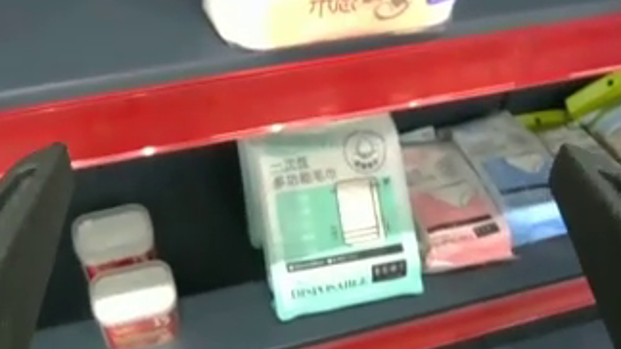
<question>what is distance of the surface at (294,225) to the camera
Tell me briefly.</question>
<answer>0.689 meters from the camera.</answer>
<question>the surface at (535,4) further from lens than the surface at (505,129)</question>
<answer>No</answer>
<question>Out of the surface at (23,35) and the surface at (207,309), which is closer in? Tell me briefly.</question>
<answer>the surface at (23,35)</answer>
<question>Depth of the surface at (158,294) from the viewer? Tell me briefly.</question>
<answer>0.619 meters, roughly.</answer>
<question>How far does the surface at (161,135) lie from the point of view of this shot? Answer in a sentence.</question>
<answer>Its depth is about 0.357 meters.</answer>
<question>Work out how far the surface at (505,129) is from the surface at (158,294). Tell me briefly.</question>
<answer>~0.525 meters</answer>
